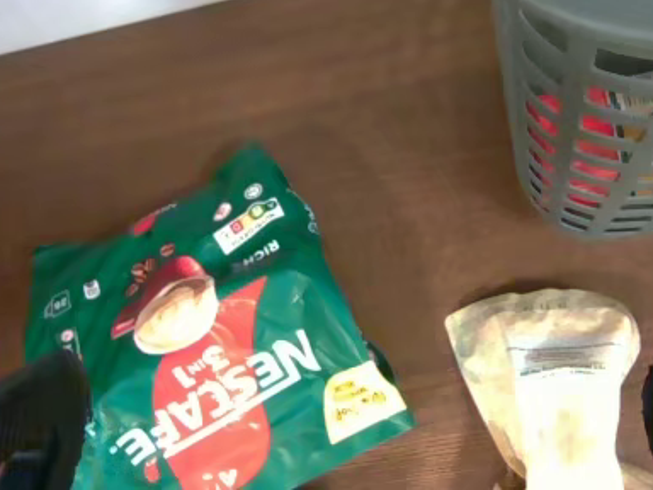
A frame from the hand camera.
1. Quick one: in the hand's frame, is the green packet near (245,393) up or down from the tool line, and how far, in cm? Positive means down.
19
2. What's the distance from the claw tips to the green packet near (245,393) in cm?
27
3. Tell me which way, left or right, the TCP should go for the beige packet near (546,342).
right
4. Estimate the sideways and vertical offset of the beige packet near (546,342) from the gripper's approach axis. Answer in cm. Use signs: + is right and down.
(10, 16)
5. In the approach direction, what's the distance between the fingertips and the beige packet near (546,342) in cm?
18
